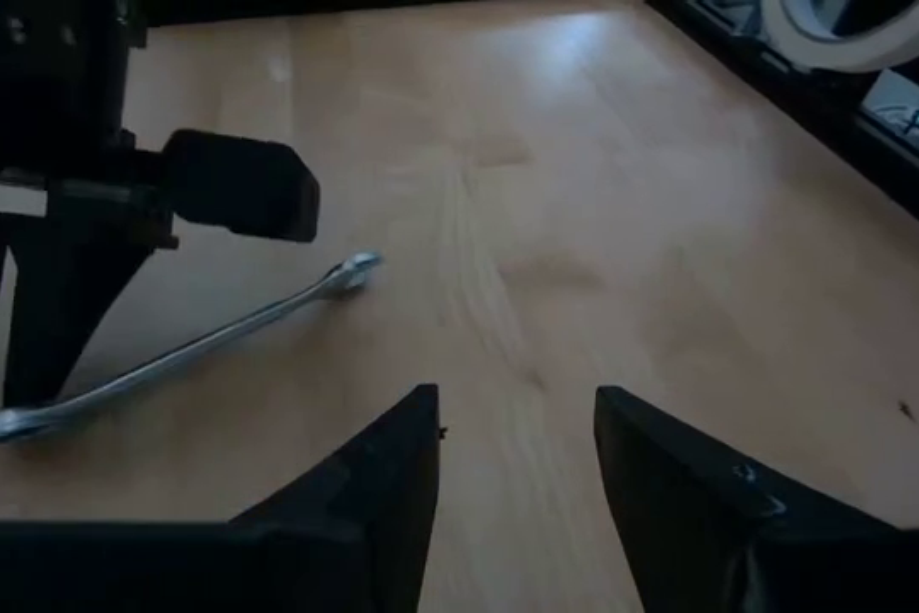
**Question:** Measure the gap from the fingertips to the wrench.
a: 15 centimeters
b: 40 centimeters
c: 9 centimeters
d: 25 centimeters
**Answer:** a

